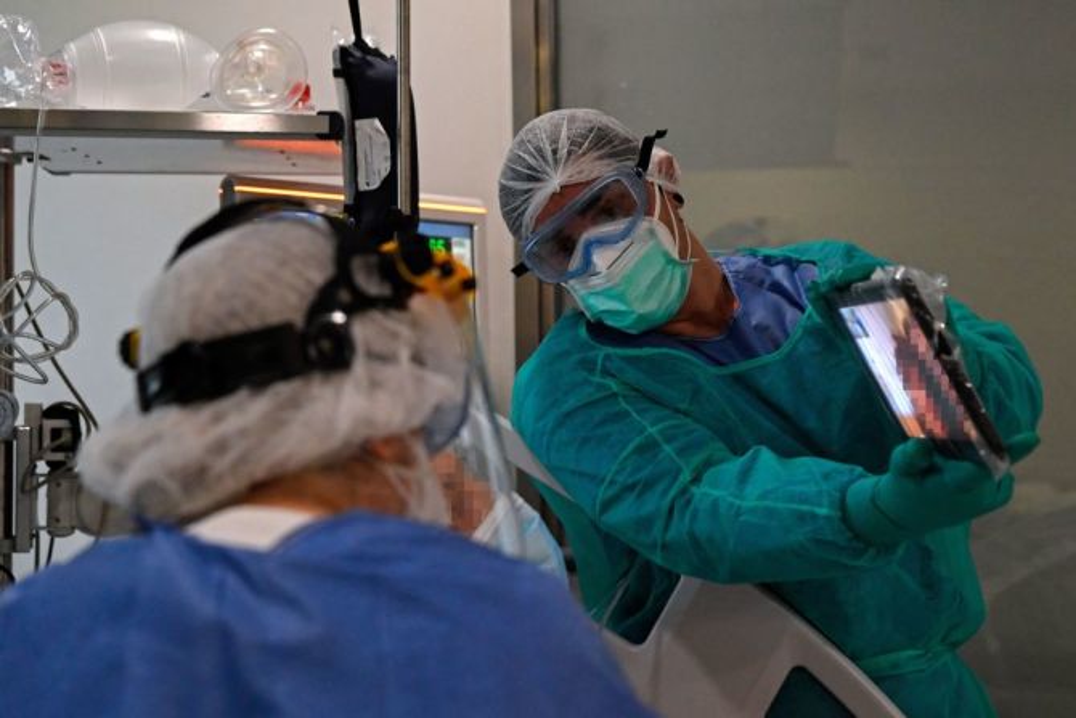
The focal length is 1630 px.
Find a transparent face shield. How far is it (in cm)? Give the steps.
Pixel: (476, 460)
Endpoints: (469, 312), (489, 546)
Size in pixels = √((489 − 469)² + (546 − 312)²) = 235 px
Actual size ≈ 20.3 cm
Depth = focal length × actual size ÷ size in pixels = 1630 × 20.3 ÷ 235 = 140.8 cm
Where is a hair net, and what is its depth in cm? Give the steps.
Pixel: (272, 412)
Endpoints: (79, 463), (442, 302)
Size in pixels = √((442 − 79)² + (463 − 302)²) = 397 px
Actual size ≈ 29.8 cm
Depth = focal length × actual size ÷ size in pixels = 1630 × 29.8 ÷ 397 = 122.4 cm
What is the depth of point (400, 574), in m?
1.142
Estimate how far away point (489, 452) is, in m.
1.417
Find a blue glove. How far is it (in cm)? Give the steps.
Pixel: (922, 495)
Endpoints: (845, 509), (1012, 477)
Size in pixels = √((1012 − 845)² + (509 − 477)²) = 170 px
Actual size ≈ 15.7 cm
Depth = focal length × actual size ÷ size in pixels = 1630 × 15.7 ÷ 170 = 150.5 cm
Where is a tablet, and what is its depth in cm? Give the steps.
Pixel: (919, 370)
Endpoints: (858, 285), (996, 476)
Size in pixels = √((996 − 858)² + (476 − 285)²) = 236 px
Actual size ≈ 20.9 cm
Depth = focal length × actual size ÷ size in pixels = 1630 × 20.9 ÷ 236 = 144.4 cm
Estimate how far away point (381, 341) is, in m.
1.250
